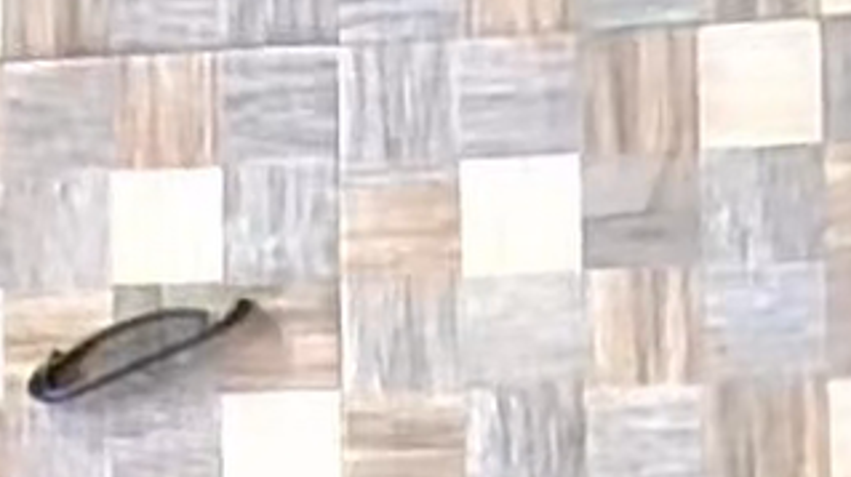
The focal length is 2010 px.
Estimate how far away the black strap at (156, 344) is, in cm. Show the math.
Edge pixels: (26, 390), (255, 298)
True size ~ 14.3 cm
Size in pixels = sqrt((255 - 26)**2 + (390 - 298)**2) = 247 px
Depth = focal length * true size / size in pixels = 2010 * 14.3 / 247 = 116.4 cm
